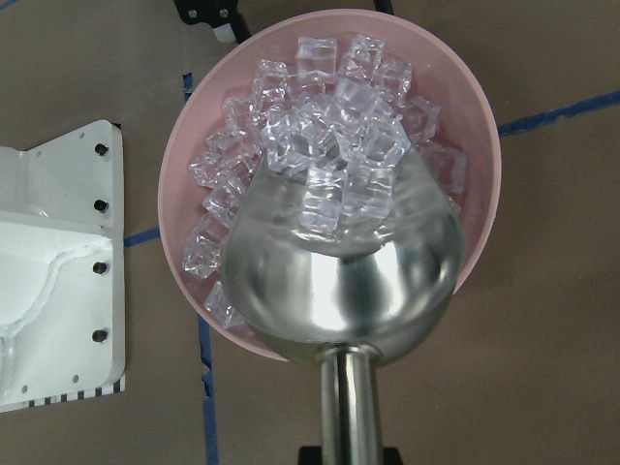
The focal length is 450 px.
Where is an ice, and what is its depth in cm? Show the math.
Location: (203, 244)
Edges: (198, 275), (211, 216)
Span in pixels = √((211 − 198)² + (275 − 216)²) = 60 px
Actual span ≈ 4.2 cm
Depth = focal length × actual span ÷ span in pixels = 450 × 4.2 ÷ 60 = 31.5 cm
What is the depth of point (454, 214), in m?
0.168
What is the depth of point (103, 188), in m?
0.430
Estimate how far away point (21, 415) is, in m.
0.410
